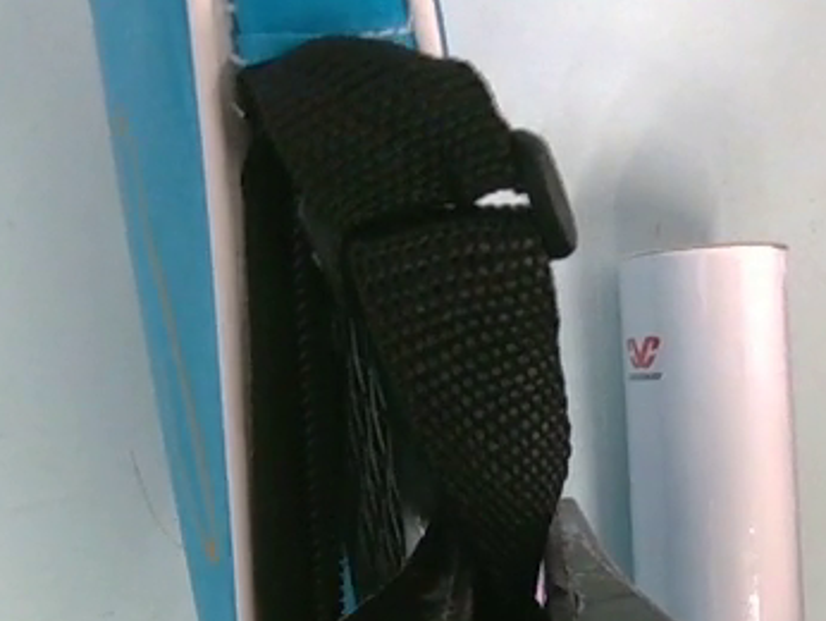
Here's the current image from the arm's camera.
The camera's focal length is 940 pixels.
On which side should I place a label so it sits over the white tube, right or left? Right.
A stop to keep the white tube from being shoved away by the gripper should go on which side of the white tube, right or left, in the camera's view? Right.
